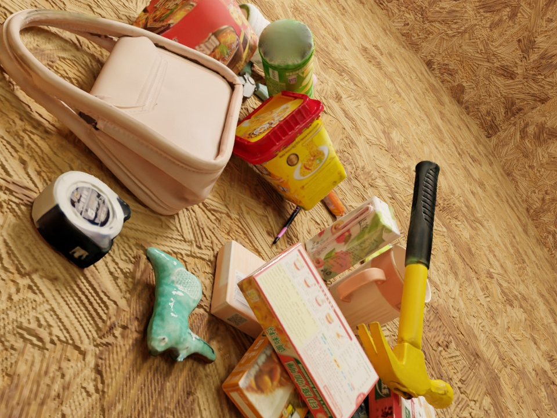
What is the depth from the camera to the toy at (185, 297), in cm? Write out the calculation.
Edge pixels: (175, 258), (176, 361)
Physical size across the line of sight ≈ 8.7 cm
Apparent size = √((176 − 175)² + (361 − 258)²) = 103 px
Focal length ≈ 530 px
Distance = focal length × physical size ÷ apparent size = 530 × 8.7 ÷ 103 = 44.8 cm
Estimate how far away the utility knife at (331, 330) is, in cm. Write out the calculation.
Edge pixels: (286, 268), (363, 400)
Physical size across the line of sight ≈ 18.4 cm
Apparent size = √((363 − 286)² + (400 − 268)²) = 153 px
Distance = focal length × physical size ÷ apparent size = 530 × 18.4 ÷ 153 = 63.7 cm
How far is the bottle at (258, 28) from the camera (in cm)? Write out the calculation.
Edge pixels: (242, 3), (313, 86)
Physical size across the line of sight ≈ 18.1 cm
Apparent size = √((313 − 242)² + (86 − 3)²) = 109 px
Distance = focal length × physical size ÷ apparent size = 530 × 18.1 ÷ 109 = 88.0 cm
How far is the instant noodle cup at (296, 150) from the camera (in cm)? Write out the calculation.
Edge pixels: (257, 107), (333, 189)
Physical size across the line of sight ≈ 14.5 cm
Apparent size = √((333 − 257)² + (189 − 107)²) = 112 px
Distance = focal length × physical size ÷ apparent size = 530 × 14.5 ÷ 112 = 68.6 cm
